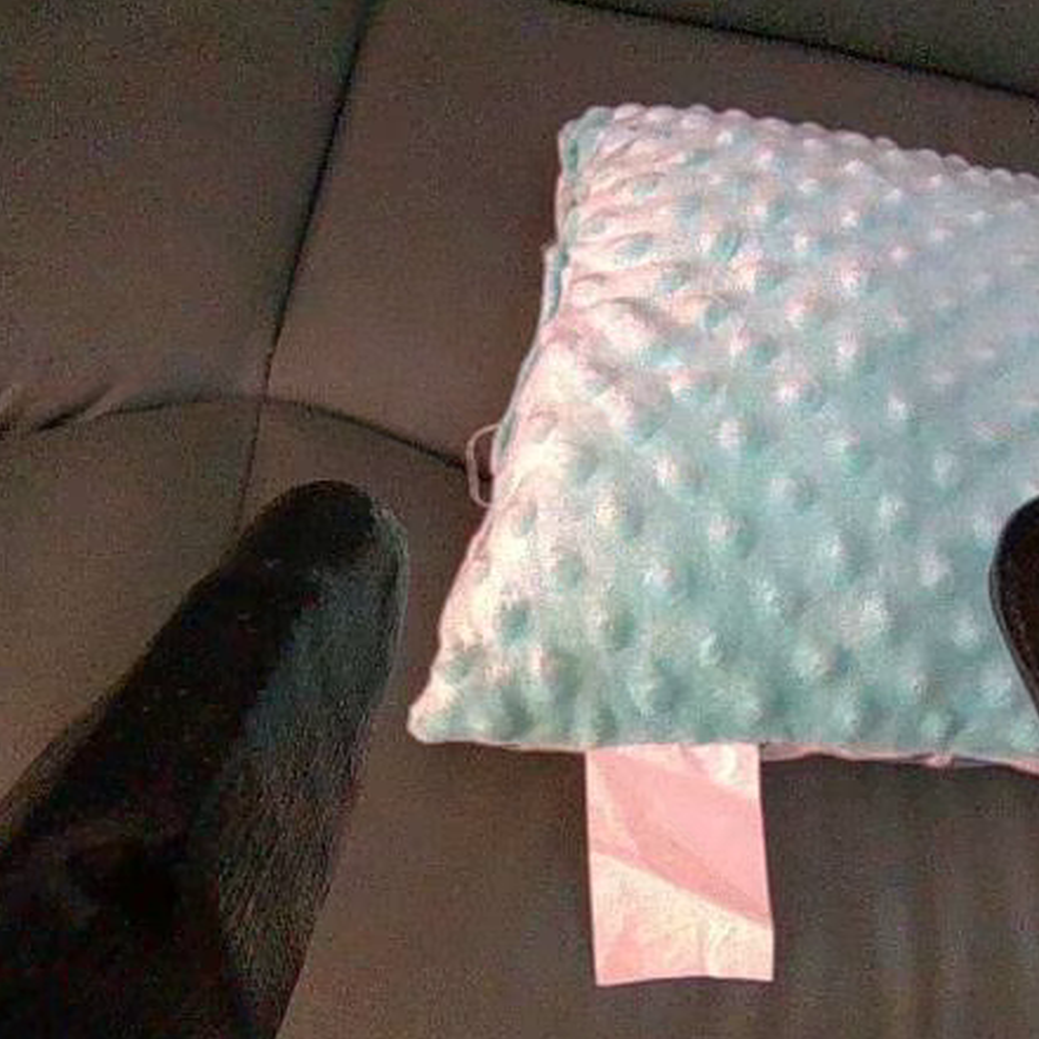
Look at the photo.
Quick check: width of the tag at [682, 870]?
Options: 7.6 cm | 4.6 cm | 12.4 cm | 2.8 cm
4.6 cm
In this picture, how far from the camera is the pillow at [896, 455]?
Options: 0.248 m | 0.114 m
0.248 m
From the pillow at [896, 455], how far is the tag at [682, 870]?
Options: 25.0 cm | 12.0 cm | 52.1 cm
12.0 cm
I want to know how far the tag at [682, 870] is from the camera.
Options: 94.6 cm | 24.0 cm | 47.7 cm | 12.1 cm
24.0 cm
